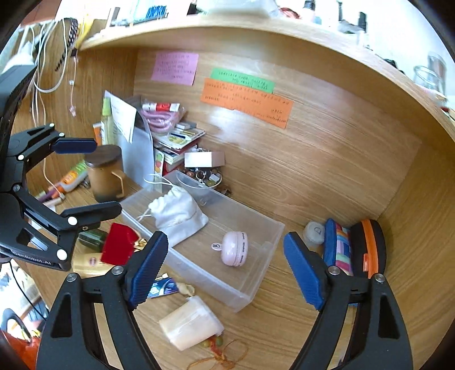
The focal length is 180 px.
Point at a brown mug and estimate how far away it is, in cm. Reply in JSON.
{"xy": [103, 176], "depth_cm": 29.1}
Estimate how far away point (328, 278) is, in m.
0.06
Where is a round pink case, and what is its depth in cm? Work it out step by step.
Location: (234, 247)
Opposite edges: (220, 248), (248, 248)
Span in the image = 248 - 220 = 28 px
Physical span: about 4.4 cm
Distance = focal length * physical span / span in the image = 180 * 4.4 / 28 = 28.3 cm
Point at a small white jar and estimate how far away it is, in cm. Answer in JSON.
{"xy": [314, 232], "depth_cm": 37.2}
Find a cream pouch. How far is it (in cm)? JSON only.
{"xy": [190, 321], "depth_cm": 16.1}
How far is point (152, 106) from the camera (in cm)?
35.7
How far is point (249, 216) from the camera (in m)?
0.33
